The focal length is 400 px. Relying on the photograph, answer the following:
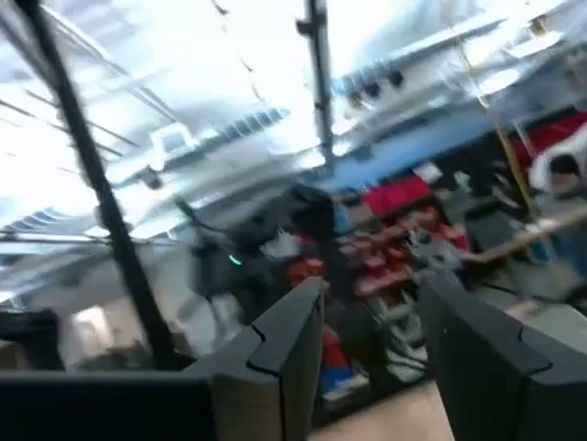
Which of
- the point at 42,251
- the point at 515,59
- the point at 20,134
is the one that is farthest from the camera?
the point at 42,251

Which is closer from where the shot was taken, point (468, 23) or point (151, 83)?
point (151, 83)

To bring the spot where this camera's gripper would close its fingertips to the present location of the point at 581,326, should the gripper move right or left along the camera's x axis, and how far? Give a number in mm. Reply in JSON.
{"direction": "right", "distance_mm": 379}

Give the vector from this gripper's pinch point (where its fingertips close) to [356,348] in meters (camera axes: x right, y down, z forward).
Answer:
(0.099, 0.222, 0.630)

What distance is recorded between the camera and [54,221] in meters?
4.279

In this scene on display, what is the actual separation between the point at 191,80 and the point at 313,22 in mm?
1111

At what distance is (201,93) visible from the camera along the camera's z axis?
3566 mm

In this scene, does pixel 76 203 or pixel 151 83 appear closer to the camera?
pixel 151 83

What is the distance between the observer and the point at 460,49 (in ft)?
12.648

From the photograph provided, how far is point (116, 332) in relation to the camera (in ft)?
14.626

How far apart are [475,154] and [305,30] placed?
2.109 meters

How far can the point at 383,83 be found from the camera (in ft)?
13.044

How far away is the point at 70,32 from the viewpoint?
2694 mm

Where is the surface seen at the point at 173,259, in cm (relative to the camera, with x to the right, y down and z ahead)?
(-140.1, 45.5, 482.3)

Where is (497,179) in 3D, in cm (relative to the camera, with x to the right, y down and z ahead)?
(203.0, -40.9, 376.8)

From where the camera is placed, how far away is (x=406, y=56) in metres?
3.766

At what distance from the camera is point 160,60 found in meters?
3.119

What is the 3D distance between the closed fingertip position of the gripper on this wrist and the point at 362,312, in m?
0.643

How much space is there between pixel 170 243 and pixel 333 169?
2122mm

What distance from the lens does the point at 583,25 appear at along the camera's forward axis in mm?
3812

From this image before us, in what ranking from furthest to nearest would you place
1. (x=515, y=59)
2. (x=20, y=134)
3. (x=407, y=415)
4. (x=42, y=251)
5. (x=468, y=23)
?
1. (x=42, y=251)
2. (x=515, y=59)
3. (x=468, y=23)
4. (x=20, y=134)
5. (x=407, y=415)

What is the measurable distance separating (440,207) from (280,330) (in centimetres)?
253.0

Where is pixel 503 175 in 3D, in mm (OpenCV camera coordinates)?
(2066, -440, 3716)

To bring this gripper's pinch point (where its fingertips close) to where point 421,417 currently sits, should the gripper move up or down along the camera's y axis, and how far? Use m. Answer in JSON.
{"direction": "down", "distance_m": 0.287}

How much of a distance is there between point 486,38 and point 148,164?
3.627m

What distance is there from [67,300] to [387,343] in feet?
15.519
